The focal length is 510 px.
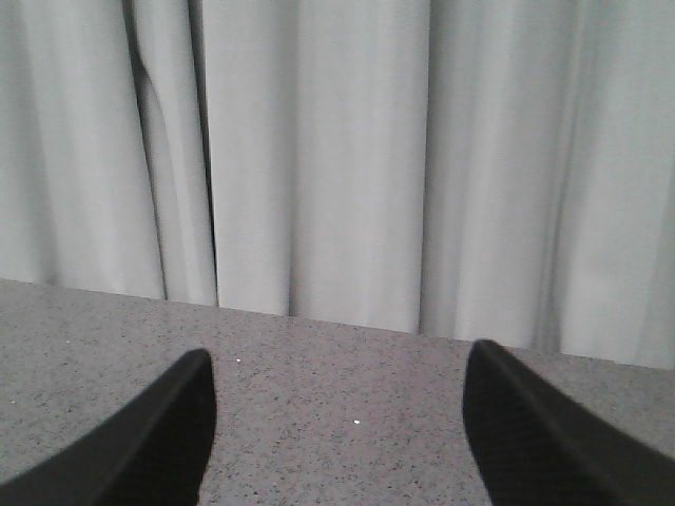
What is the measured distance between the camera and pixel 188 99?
595 millimetres

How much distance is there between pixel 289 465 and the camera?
1.404 feet

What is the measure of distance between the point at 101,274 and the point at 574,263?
602 mm

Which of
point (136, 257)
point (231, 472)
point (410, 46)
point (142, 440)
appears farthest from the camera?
point (136, 257)

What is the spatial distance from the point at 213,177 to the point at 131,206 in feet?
0.404

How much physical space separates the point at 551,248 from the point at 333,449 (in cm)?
33.6

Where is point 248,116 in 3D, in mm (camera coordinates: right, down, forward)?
(-105, -142, 583)

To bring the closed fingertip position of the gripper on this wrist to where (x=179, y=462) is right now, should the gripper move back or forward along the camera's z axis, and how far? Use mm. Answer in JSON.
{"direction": "back", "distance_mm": 27}

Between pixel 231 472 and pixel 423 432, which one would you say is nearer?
pixel 231 472

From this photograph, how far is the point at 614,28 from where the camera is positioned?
0.502 meters

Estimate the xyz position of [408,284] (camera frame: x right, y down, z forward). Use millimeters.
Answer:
(80, 50, 614)

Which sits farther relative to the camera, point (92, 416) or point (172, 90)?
point (172, 90)

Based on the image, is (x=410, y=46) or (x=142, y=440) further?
(x=410, y=46)

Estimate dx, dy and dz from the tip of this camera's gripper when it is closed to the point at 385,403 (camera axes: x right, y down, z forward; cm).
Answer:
(4.2, 12.6, 38.9)

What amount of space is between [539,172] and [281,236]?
1.002ft

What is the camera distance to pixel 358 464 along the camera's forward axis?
431 mm

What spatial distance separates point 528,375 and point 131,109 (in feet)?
2.048

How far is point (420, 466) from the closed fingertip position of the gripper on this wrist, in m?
0.357

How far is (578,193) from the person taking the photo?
566 millimetres

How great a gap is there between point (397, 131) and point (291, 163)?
139mm

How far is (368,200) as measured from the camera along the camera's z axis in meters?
0.598

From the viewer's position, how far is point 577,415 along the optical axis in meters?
0.081

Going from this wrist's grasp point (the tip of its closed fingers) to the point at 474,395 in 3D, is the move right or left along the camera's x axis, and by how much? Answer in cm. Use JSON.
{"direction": "right", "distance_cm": 2.7}

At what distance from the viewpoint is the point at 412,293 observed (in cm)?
62.0

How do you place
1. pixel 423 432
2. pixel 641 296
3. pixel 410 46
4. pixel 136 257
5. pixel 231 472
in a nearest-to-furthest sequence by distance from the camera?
pixel 231 472 → pixel 423 432 → pixel 410 46 → pixel 641 296 → pixel 136 257

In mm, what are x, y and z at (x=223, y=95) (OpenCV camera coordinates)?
(-132, -164, 579)

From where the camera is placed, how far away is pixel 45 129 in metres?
0.678
